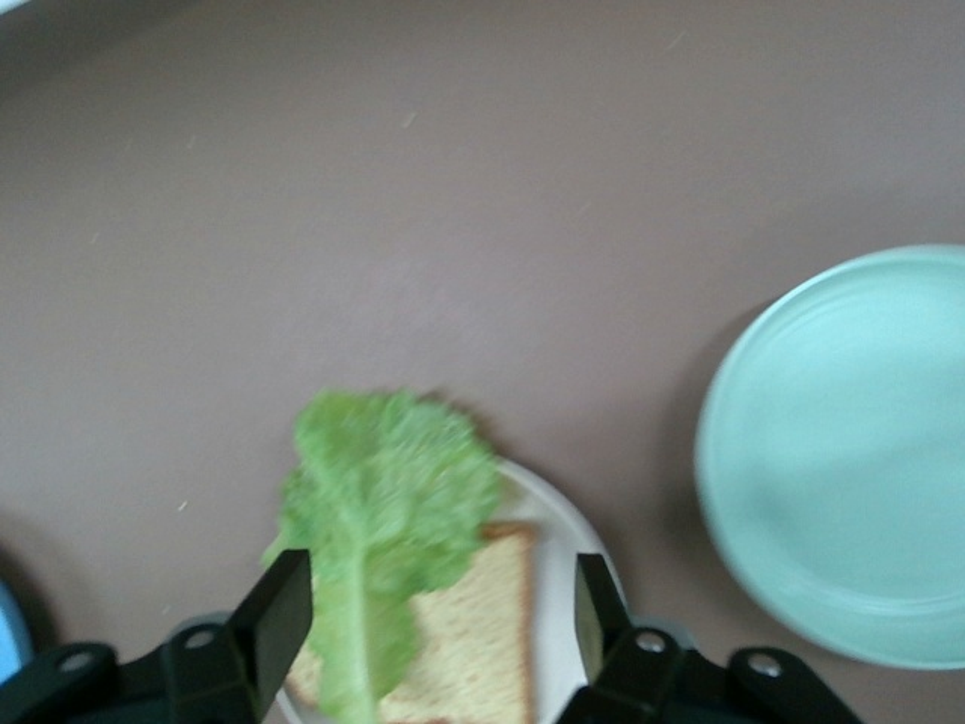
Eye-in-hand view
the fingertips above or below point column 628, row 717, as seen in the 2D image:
above
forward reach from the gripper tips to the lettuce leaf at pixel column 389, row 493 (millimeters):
131
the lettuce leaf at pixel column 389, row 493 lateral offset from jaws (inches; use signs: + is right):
-1.4
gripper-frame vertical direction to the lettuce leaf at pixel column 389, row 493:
down
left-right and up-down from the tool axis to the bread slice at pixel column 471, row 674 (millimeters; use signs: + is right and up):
(4, -122)
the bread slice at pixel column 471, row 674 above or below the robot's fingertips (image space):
below
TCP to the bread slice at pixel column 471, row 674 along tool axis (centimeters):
13.3
